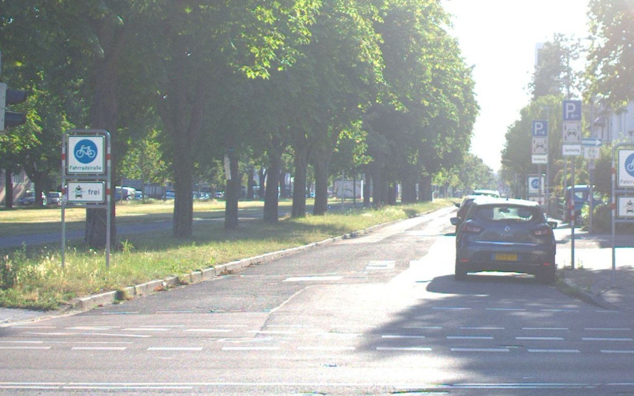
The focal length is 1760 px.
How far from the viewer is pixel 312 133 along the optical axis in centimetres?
6551

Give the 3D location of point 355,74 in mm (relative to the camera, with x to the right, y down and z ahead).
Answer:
(1291, -4161, 59698)

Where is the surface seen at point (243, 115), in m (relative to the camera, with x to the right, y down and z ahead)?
(-2.28, -2.58, 55.24)

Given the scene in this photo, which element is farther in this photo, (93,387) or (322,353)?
(322,353)

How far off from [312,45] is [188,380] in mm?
38688

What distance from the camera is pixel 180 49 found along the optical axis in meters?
39.7

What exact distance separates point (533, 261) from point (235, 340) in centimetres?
1292

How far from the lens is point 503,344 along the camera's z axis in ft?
57.4

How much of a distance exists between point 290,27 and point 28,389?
113 feet

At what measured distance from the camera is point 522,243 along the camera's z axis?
1173 inches

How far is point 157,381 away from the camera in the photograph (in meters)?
13.9

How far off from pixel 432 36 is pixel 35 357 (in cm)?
5459

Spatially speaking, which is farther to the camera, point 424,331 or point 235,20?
point 235,20

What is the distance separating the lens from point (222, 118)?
5562 cm

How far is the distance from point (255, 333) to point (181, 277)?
1129cm

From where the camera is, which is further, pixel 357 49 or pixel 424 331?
pixel 357 49

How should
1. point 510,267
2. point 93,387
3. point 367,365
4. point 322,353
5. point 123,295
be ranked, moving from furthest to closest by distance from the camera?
point 510,267, point 123,295, point 322,353, point 367,365, point 93,387

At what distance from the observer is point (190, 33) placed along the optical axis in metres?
40.8

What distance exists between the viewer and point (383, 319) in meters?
20.9

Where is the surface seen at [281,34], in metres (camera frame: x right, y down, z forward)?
(-0.86, -3.94, 42.87)

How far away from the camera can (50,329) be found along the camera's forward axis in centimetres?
1937

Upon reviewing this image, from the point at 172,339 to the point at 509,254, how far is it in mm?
12685

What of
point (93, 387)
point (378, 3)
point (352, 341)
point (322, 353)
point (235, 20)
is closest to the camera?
point (93, 387)
